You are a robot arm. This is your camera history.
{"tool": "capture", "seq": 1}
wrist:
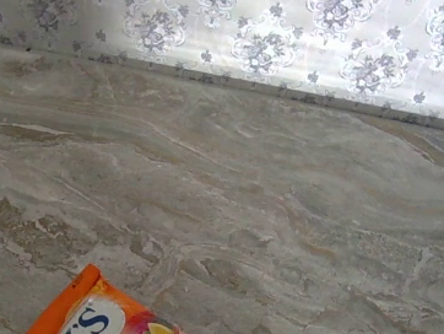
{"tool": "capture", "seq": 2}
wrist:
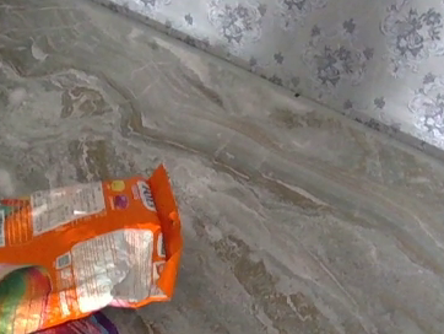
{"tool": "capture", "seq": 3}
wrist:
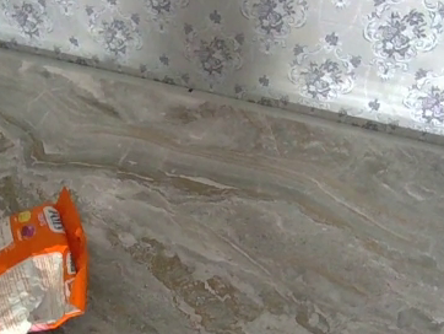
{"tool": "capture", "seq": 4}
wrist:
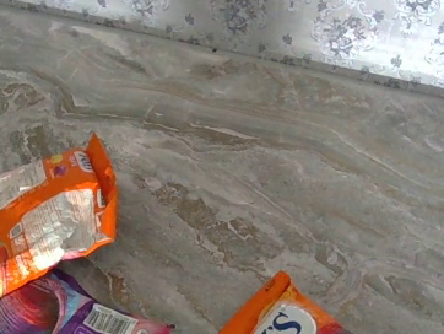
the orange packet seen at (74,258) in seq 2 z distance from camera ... 32.2 cm
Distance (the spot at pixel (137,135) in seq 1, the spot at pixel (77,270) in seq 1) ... 15.2 cm
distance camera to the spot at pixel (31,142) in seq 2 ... 43.6 cm
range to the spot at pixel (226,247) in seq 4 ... 39.5 cm
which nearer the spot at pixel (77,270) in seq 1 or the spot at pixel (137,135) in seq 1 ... The spot at pixel (77,270) in seq 1
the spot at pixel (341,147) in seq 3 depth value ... 49.3 cm
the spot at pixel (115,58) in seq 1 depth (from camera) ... 53.2 cm
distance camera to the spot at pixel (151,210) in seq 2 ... 36.3 cm
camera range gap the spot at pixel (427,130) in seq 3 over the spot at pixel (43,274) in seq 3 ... 17.9 cm
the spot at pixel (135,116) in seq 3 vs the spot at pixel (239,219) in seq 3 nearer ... The spot at pixel (239,219) in seq 3
